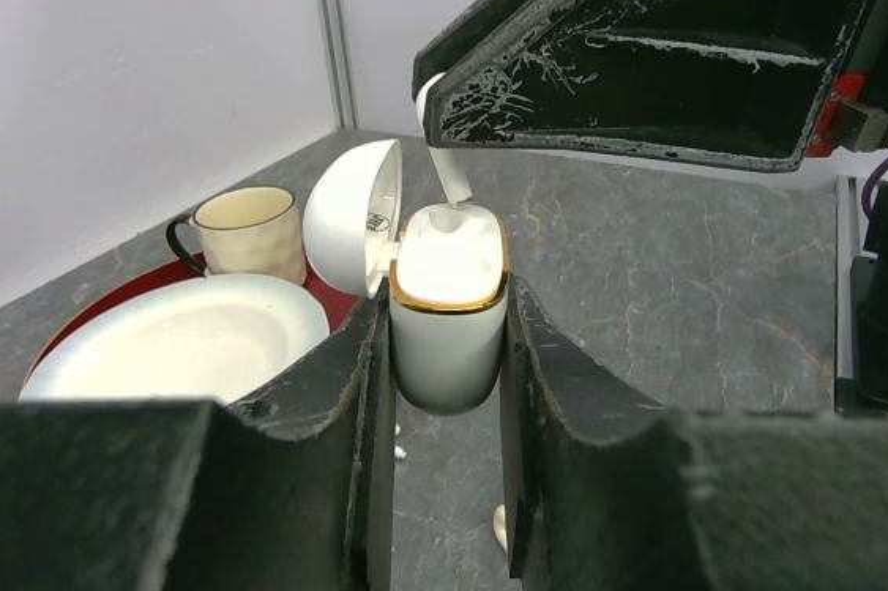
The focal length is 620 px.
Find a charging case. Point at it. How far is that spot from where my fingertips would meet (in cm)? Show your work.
Where the fingertips would meet: at (454, 293), depth: about 14.9 cm
Charging case: at (444, 267), depth: about 11.6 cm
Ahead = object depth - fingertip depth = 11.6 - 14.9 = -3.3 cm
Right of the fingertips: about -0.2 cm
Down from the fingertips: about -0.9 cm
Distance = sqrt(ahead^2 + right^2 + down^2) = sqrt((-3.3)^2 + (-0.2)^2 + (-0.9)^2) = 3.4 cm
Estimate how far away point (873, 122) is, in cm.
12.9
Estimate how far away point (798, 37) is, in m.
0.13
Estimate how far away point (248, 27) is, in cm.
84.0
